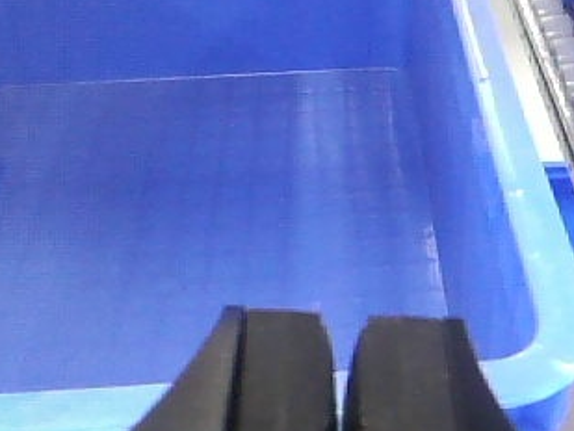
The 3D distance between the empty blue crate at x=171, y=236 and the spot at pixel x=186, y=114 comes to 11.9 centimetres.
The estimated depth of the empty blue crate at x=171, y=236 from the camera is 51.0 centimetres.
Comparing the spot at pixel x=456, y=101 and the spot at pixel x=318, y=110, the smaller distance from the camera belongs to the spot at pixel x=456, y=101.
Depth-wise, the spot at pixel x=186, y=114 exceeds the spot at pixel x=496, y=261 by 29.8 centimetres.
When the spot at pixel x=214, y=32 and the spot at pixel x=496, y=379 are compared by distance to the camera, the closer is the spot at pixel x=496, y=379.
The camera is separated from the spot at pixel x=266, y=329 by 11.8 centimetres.
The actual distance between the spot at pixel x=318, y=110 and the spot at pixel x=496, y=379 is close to 38.4 centimetres.
